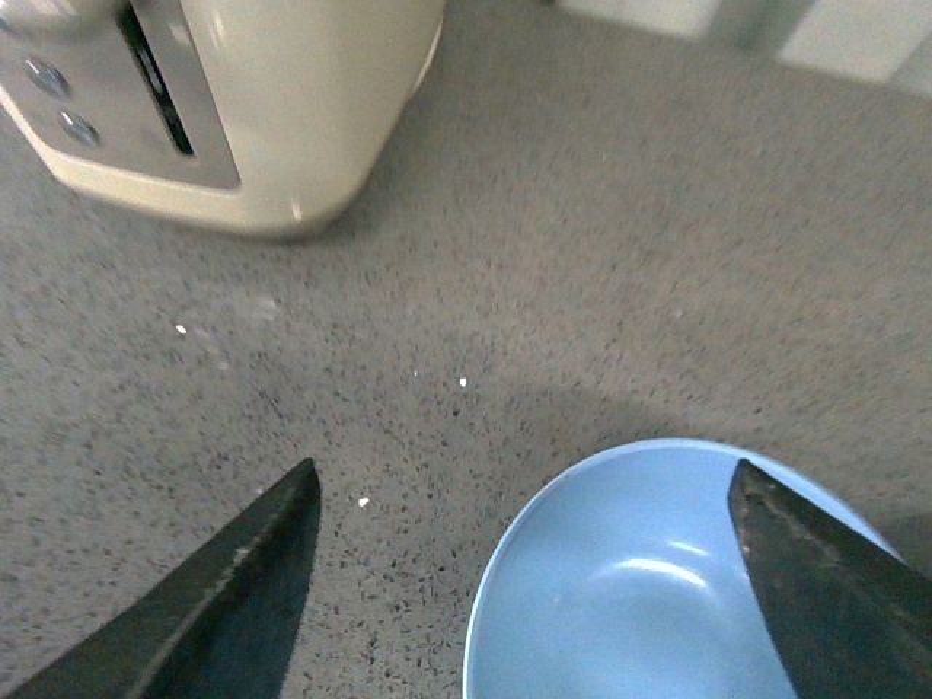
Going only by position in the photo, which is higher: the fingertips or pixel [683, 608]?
the fingertips
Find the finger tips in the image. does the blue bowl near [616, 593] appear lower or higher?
lower
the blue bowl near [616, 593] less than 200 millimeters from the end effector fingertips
yes
